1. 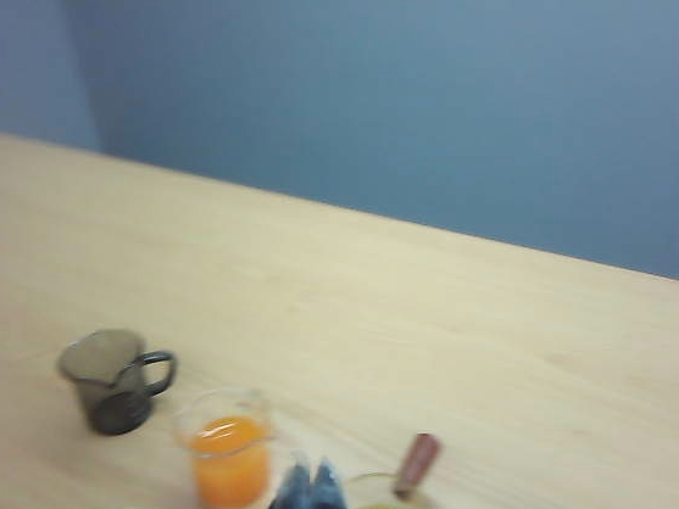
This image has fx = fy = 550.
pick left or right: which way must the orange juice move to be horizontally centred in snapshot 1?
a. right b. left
a
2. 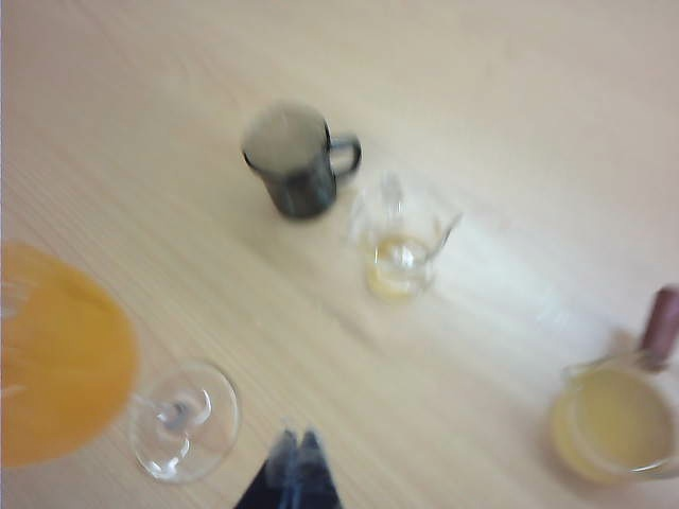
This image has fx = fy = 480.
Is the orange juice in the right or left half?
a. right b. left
a
